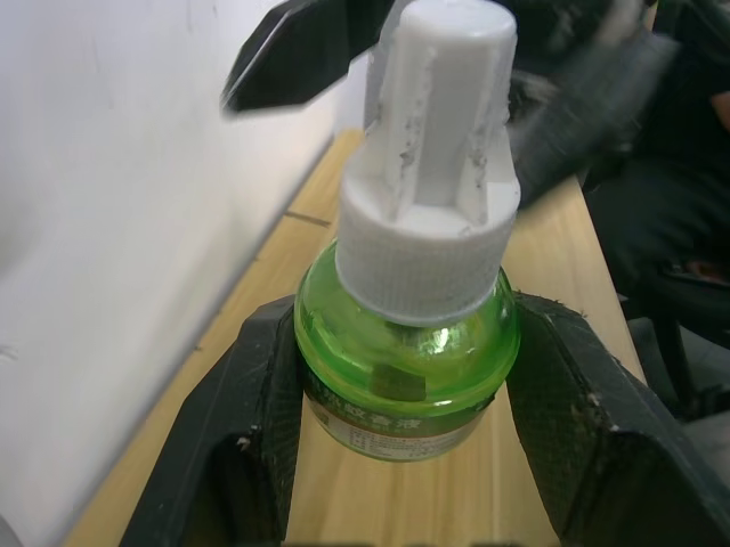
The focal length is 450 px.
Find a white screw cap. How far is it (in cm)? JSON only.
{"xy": [429, 194], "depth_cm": 5.9}
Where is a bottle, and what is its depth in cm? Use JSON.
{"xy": [406, 329], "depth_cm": 6.7}
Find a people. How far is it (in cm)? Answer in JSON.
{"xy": [657, 211], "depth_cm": 86.3}
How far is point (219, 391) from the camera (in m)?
0.06
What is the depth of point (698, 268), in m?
0.85
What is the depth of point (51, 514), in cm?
20.0
